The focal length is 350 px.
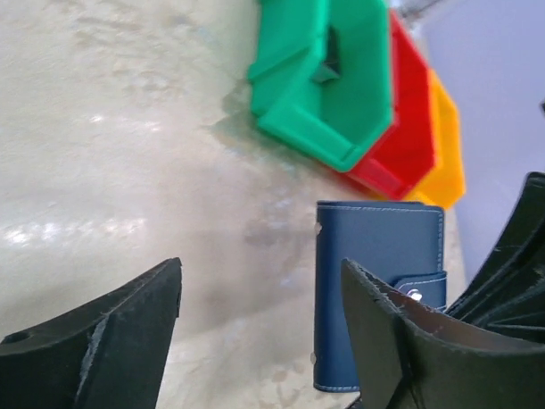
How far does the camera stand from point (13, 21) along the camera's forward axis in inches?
7.12

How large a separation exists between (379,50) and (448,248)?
1.470 feet

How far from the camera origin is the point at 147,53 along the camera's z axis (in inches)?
9.28

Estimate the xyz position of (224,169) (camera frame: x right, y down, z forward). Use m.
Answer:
(-0.037, -0.027, 0.270)

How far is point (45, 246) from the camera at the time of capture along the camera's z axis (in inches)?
6.87

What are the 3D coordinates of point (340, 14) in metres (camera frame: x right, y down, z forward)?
(0.070, -0.195, 0.357)

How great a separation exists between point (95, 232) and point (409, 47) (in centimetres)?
39.5

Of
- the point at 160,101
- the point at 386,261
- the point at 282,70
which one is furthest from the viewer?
the point at 282,70

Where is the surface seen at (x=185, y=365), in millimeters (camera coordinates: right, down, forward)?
(-56, 103, 220)

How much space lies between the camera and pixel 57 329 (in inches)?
3.05

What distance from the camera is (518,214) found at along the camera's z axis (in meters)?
0.205

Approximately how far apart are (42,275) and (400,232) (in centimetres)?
18.8

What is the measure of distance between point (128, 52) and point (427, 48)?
28.59 inches

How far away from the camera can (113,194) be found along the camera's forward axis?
204 mm

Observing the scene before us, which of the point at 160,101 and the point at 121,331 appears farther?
the point at 160,101

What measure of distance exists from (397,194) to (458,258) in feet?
1.200

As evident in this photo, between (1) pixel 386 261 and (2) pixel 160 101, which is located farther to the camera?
(2) pixel 160 101

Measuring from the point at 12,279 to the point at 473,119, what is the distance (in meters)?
0.790

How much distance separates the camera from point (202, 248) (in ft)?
0.800

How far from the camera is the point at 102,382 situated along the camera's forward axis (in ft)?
0.265

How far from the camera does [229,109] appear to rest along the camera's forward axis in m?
0.284

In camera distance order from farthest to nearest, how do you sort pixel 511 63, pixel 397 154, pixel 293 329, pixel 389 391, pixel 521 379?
pixel 511 63 → pixel 397 154 → pixel 293 329 → pixel 389 391 → pixel 521 379

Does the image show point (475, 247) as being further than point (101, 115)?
Yes
